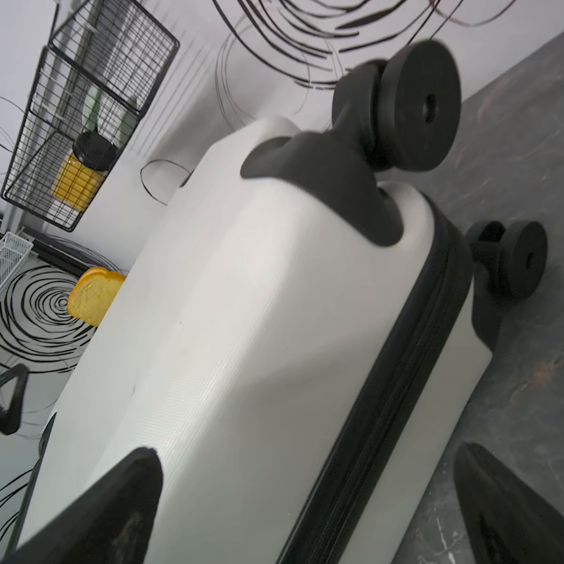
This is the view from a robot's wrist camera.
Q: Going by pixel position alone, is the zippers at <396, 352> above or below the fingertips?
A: Above.
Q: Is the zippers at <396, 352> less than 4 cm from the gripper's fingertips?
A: No.
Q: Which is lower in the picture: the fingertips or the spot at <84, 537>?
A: The spot at <84, 537>.
